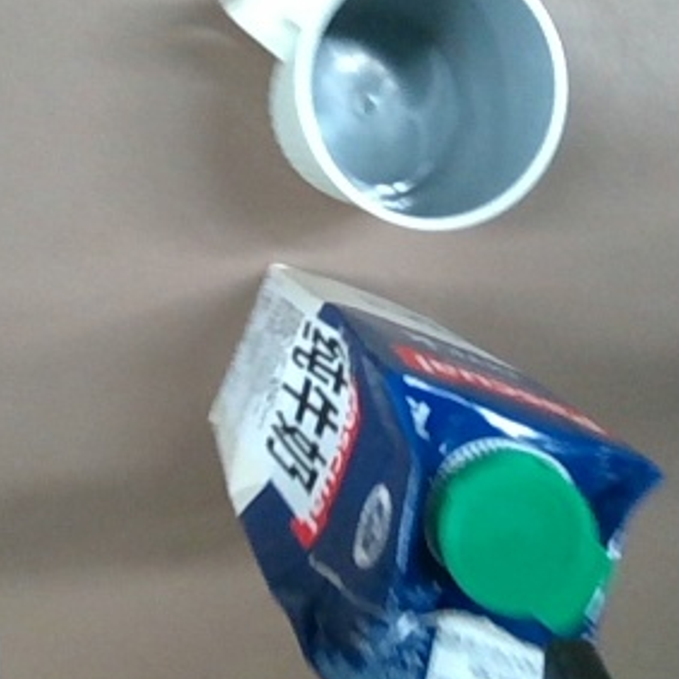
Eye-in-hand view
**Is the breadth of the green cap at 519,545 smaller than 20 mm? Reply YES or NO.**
NO

